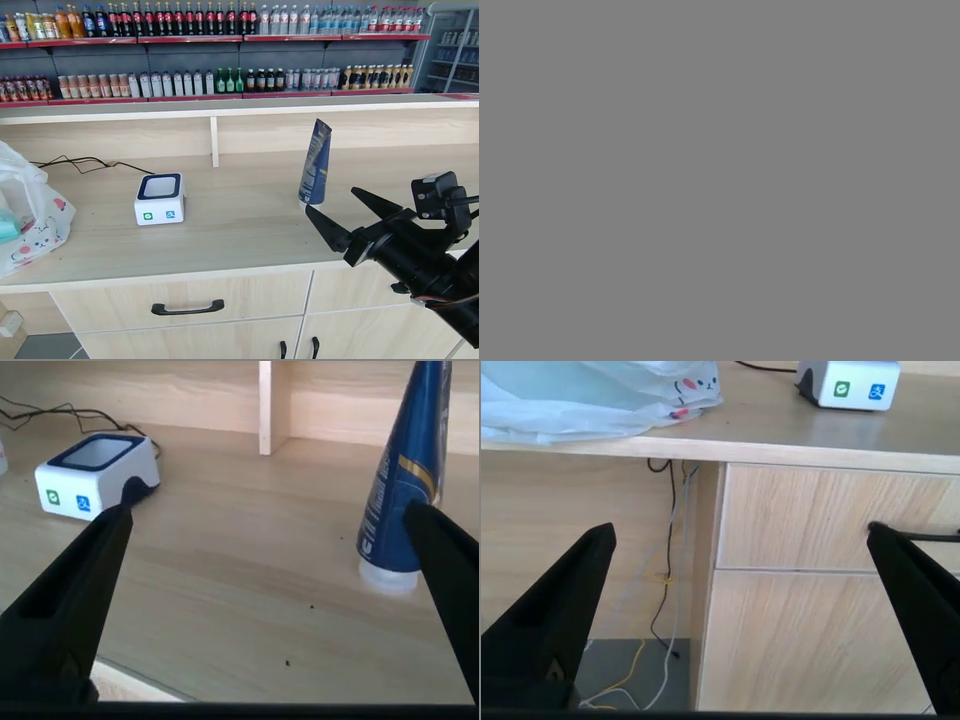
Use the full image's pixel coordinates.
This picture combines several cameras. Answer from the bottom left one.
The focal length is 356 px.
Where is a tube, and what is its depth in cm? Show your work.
Position in the image: (402, 483)
Endpoints: (384, 453), (444, 471)
Span in pixels = √((444 - 384)² + (471 - 453)²) = 63 px
True span ≈ 3.8 cm
Depth = focal length × true span / span in pixels = 356 × 3.8 / 63 = 21.5 cm
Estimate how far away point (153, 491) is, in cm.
46.9
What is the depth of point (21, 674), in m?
0.064
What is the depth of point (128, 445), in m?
0.429
